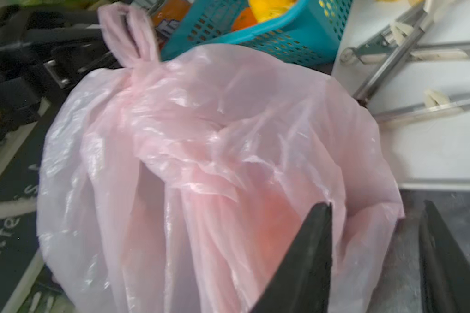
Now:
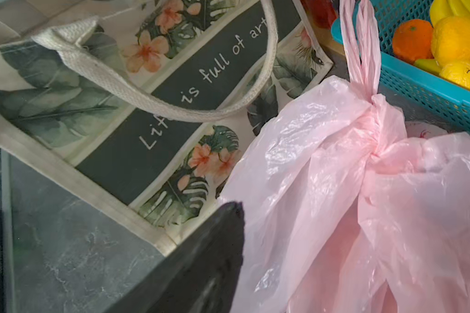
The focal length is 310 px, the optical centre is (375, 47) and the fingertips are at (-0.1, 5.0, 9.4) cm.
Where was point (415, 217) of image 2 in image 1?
[163, 113]
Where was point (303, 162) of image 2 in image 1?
[78, 147]
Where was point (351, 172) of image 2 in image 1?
[115, 123]
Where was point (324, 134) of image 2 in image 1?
[86, 113]
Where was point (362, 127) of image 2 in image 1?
[123, 89]
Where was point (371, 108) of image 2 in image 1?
[131, 71]
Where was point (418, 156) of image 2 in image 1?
[163, 75]
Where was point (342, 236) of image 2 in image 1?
[158, 192]
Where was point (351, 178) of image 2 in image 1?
[120, 129]
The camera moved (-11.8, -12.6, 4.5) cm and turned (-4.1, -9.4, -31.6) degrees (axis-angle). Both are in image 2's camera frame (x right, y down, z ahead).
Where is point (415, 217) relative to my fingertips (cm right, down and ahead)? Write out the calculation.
Match in image 1: (163, 113)
Lens distortion: small
With the camera's turn undone = (163, 113) rotated by (4.1, 9.4, 31.6) degrees = (232, -10)
Shift in y = -10 - 217 = -227 px
Pixels from centre = -10 - 47 = -57 px
Depth = (focal length * move down - pixels from centre * move ahead) / shift = (310 * (-12.6) - (-57) * 4.5) / (-227) = (-3906 - (-256.5)) / (-227) = -3649.5 / (-227) = 16.1 cm
Right of the camera ~ 2.1 cm
Down from the camera ~ 8.3 cm
Offset = (right, down, depth) - fingertips = (2.1, 8.3, 16.1) - (-0.1, 5.0, 9.4) = (2.2, 3.3, 6.7) cm
Between the fingers? no
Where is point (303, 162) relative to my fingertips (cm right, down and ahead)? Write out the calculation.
Match in image 1: (78, 147)
Lens distortion: small
With the camera's turn undone = (78, 147) rotated by (4.1, 9.4, 31.6) degrees = (161, -22)
Shift in y = -22 - 162 = -184 px
Pixels from centre = -22 - 47 = -69 px
Depth = (focal length * move down - pixels from centre * move ahead) / shift = (310 * (-12.6) - (-69) * 4.5) / (-184) = (-3906 - (-310.5)) / (-184) = -3595.5 / (-184) = 19.5 cm
Right of the camera ~ -4.6 cm
Down from the camera ~ 6.8 cm
Offset = (right, down, depth) - fingertips = (-4.6, 6.8, 19.5) - (-0.1, 5.0, 9.4) = (-4.5, 1.8, 10.1) cm
Between the fingers? no
